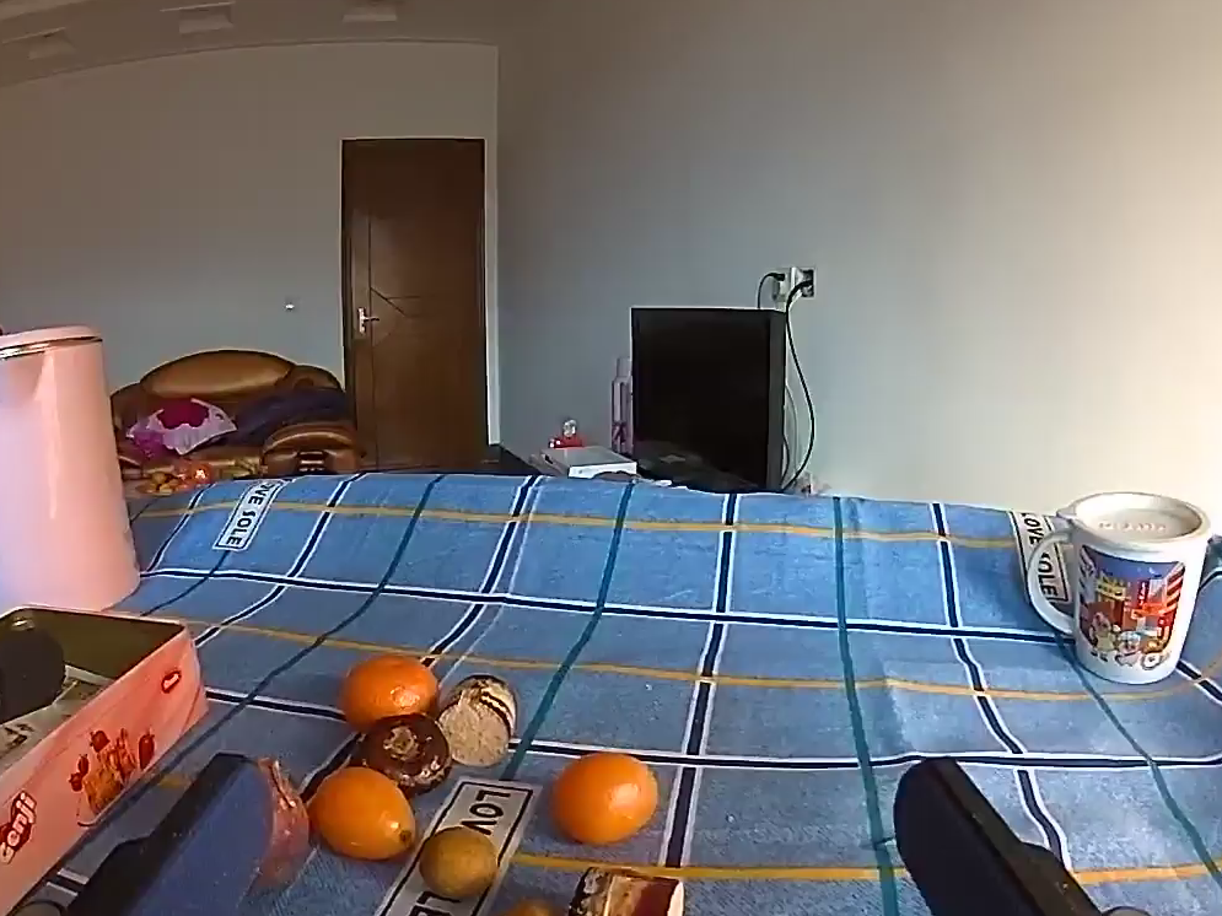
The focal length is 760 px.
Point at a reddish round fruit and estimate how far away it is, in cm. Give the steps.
Pixel: (385, 687)
Edges: (340, 701), (434, 675)
Span in the image = √((434 - 340)² + (701 - 675)²) = 98 px
Real span ≈ 4.6 cm
Depth = focal length × real span / span in the image = 760 × 4.6 / 98 = 35.7 cm
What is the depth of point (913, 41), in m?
1.23
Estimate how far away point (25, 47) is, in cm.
262.1
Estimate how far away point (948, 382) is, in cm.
137.5
